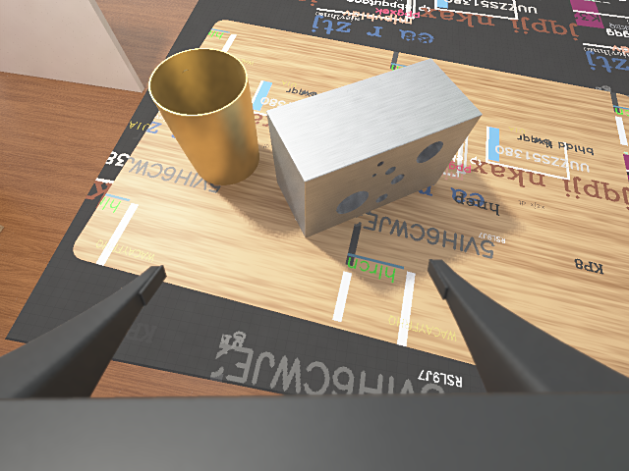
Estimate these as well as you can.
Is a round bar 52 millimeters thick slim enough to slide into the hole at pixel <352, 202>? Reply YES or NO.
NO

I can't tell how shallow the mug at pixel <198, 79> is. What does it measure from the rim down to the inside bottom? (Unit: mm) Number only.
96

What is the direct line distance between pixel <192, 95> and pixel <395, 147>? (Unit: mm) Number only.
211

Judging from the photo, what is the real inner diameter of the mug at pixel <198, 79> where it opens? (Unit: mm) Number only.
78

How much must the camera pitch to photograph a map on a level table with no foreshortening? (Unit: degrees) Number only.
25

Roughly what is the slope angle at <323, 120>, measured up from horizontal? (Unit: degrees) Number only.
0

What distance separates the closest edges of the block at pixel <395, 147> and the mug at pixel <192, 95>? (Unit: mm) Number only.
26

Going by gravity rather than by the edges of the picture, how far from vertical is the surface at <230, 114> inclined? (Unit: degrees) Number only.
0

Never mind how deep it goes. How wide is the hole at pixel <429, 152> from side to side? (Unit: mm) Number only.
26

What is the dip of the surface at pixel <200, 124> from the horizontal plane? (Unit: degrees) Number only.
89

